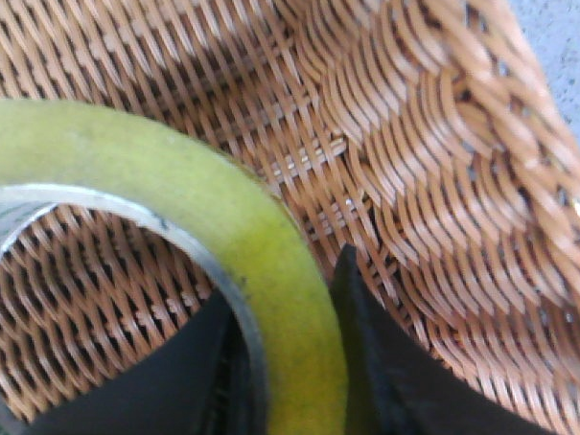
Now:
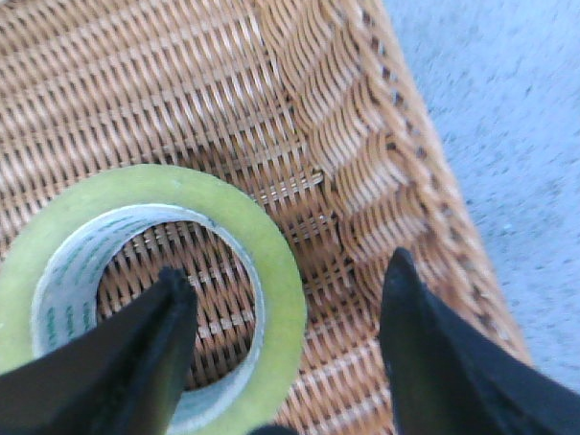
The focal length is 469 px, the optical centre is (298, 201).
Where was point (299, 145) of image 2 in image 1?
[309, 100]
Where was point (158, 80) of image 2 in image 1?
[98, 21]
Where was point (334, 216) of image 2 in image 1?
[366, 199]
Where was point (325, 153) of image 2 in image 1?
[348, 110]
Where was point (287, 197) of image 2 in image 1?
[296, 178]
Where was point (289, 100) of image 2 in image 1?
[288, 34]
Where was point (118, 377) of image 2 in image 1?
on the gripper
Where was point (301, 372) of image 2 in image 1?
hidden
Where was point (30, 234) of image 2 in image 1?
out of view
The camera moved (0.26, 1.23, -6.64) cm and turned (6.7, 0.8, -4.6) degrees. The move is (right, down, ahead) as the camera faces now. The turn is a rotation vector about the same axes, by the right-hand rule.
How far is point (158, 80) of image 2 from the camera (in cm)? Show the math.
In image 1: (98, 21)
Lens distortion: small
With the camera's turn undone = (98, 21) rotated by (-6.7, -0.8, 4.6) degrees = (111, 66)
Disparity in x = 111 - 158 = -47 px
Pixels from centre = 111 - 298 = -187 px
Depth = (focal length * move right - pixels from centre * move ahead) / disparity = (469 * 0.26 - (-187) * (-6.64)) / (-47) = (121.94 - 1241.68) / (-47) = -1119.74 / (-47) = 23.8 cm
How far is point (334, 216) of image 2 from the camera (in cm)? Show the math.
In image 1: (366, 199)
Lens distortion: small
With the camera's turn undone = (366, 199) rotated by (-6.7, -0.8, 4.6) degrees = (358, 259)
Disparity in y = 259 - 216 = 43 px
Pixels from centre = 259 - 201 = 58 px
Depth = (focal length * move down - pixels from centre * move ahead) / disparity = (469 * 1.23 - 58 * (-6.64)) / 43 = (576.87 - (-385.12)) / 43 = 961.99 / 43 = 22.4 cm
